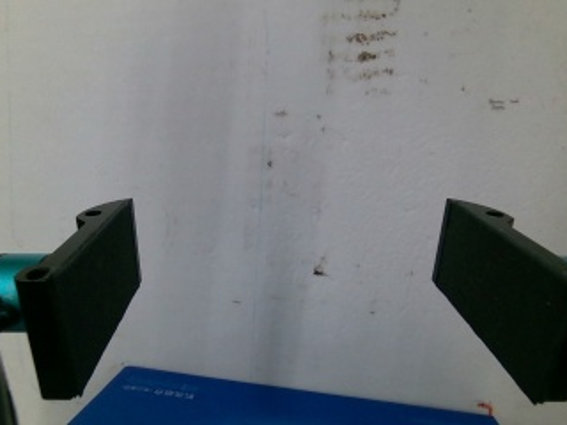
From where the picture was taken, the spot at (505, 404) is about 0.25 meters away.
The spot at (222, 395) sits 0.24 meters from the camera.
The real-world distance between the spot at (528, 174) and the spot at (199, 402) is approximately 0.24 meters.
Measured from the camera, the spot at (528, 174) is 0.23 meters away.
